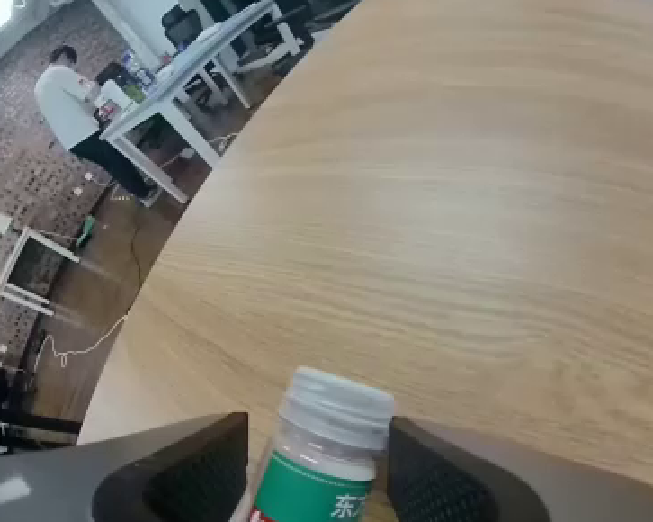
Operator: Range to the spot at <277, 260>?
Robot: 15.4cm
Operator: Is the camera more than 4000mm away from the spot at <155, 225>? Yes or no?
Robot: no
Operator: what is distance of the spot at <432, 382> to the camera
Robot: 9.1cm
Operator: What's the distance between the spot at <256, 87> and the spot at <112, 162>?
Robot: 121.9cm
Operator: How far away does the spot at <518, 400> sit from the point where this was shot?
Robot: 7.7cm
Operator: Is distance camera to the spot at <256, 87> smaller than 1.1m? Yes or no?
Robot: no
